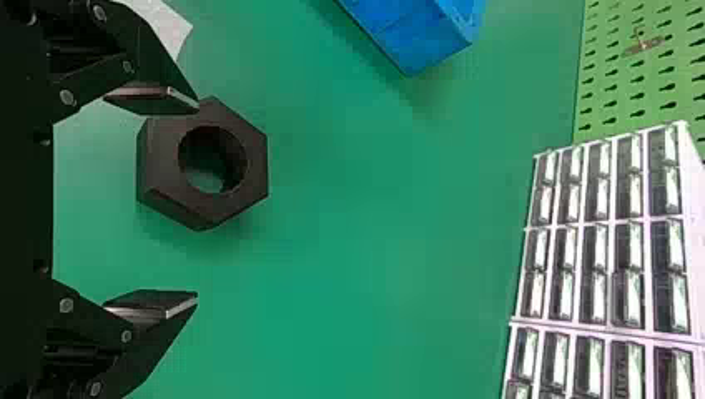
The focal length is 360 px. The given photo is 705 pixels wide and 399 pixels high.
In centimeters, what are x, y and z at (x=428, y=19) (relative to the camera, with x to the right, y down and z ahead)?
(8.2, -20.3, 39.5)

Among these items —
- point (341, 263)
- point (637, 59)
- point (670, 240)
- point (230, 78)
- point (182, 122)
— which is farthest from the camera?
point (637, 59)

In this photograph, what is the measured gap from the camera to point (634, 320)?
45.0 centimetres

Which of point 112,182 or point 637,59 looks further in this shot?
point 637,59

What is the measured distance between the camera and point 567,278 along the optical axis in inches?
21.27

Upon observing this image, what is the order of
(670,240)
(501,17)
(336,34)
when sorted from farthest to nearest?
(501,17) → (670,240) → (336,34)

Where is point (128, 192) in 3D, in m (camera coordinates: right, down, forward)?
(-0.166, -0.008, 0.263)

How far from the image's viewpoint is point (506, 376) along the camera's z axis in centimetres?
53.3

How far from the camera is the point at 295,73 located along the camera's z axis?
1.219 feet

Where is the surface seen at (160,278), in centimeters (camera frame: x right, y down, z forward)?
(-14.6, 5.7, 27.0)

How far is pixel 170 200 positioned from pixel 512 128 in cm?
61.0

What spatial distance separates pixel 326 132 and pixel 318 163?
0.125 ft

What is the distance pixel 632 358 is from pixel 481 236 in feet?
0.76

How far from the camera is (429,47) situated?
1.395ft

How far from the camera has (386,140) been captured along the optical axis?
447 mm

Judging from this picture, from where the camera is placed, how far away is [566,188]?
24.14 inches

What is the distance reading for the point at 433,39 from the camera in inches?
16.28

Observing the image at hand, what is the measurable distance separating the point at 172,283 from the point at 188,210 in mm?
73

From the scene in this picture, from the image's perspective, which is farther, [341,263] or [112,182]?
[341,263]

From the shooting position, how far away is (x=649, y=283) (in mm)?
461

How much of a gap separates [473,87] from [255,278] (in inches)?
18.54

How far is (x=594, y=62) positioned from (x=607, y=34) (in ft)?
0.30

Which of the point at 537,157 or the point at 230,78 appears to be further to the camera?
the point at 537,157
